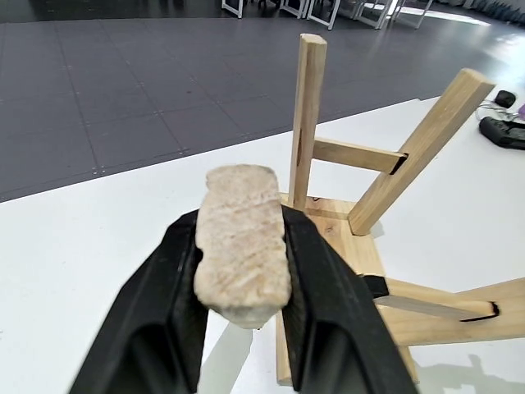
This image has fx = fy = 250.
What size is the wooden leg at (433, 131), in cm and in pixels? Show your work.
Physical size: about 21.4 cm
Opposite edges: (352, 231), (480, 75)
Apparent size = sqrt((480 - 352)^2 + (231 - 75)^2) = 202 px
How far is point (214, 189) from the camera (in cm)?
7.5
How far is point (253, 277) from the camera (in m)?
0.060
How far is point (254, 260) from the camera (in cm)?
6.2
